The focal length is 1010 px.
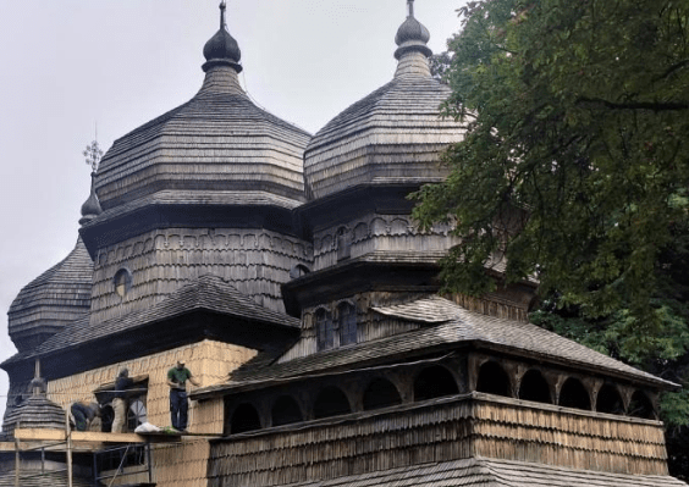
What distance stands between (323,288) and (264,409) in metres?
3.61

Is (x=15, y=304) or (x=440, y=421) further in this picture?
(x=15, y=304)

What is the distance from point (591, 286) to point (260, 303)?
9420mm

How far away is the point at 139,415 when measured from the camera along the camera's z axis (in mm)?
25687

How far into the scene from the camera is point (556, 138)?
39.7ft

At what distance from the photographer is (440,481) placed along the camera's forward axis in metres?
17.4

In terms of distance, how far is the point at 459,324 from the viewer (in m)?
20.2

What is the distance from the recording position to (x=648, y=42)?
34.9 ft

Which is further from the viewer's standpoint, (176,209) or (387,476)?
(176,209)

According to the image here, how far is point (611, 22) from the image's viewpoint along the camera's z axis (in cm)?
1054

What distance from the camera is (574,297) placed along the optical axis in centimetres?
1413

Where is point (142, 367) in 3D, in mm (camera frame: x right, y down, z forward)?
(-5222, 3215, 25804)

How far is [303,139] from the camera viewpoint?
3188cm

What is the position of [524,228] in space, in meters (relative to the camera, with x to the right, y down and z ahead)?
(2.37, -0.19, 13.51)

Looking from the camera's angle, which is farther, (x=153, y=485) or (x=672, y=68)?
(x=153, y=485)

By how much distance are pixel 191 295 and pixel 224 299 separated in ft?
2.78

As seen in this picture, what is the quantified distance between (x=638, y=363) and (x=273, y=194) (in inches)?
442

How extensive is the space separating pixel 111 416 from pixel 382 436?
983 centimetres

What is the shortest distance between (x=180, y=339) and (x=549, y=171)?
48.1ft

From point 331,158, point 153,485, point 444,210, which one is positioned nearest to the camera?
point 444,210

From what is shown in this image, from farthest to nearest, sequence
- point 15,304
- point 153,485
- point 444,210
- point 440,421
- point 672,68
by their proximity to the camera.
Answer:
point 15,304 → point 153,485 → point 440,421 → point 444,210 → point 672,68

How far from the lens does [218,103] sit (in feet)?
107

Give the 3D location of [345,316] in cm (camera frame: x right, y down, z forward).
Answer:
(1, 175, 2409)
